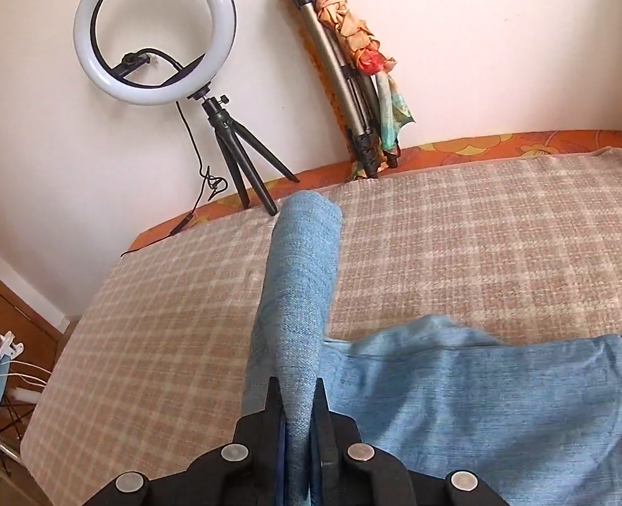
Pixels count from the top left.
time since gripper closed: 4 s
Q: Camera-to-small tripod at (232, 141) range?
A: 0.488 m
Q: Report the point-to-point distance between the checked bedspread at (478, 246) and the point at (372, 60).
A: 0.255 m
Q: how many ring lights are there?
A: Just one
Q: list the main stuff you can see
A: I can see a ring light on a black stand, a folded tripod, colourful fabric, blue denim-like cloth, a checked cover, a pale wall and a black gripper.
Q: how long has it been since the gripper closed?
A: It's been 4 s since the gripper closed.
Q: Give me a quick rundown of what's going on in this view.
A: A black gripper is holding up part of a blue denim-like cloth over a surface covered in checked fabric. A ring light on a stand and a folded tripod with colourful fabric hanging by it are at the back, near a pale wall.
